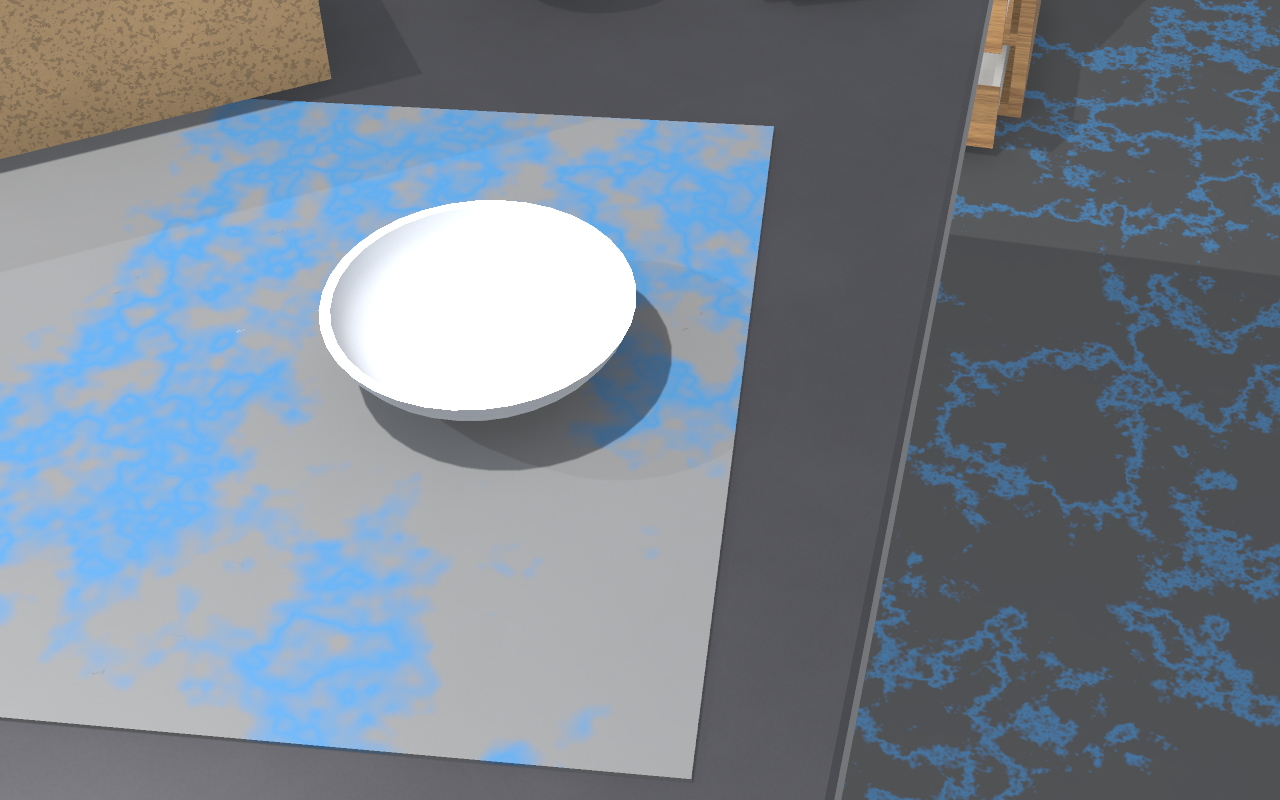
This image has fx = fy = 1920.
**Does the bowl at pixel (478,309) appear closer to the camera than pixel (479,82) in this picture?**
Yes.

**Is pixel (1020,678) farther from the camera than pixel (575,330)?**
Yes.

**What's the range from the camera to pixel (637,641)?**
18.0 in.

**Find the depth of pixel (457,368).**
20.5 in.

**Estimate the distance from the camera to pixel (704,90).**
24.4 in.

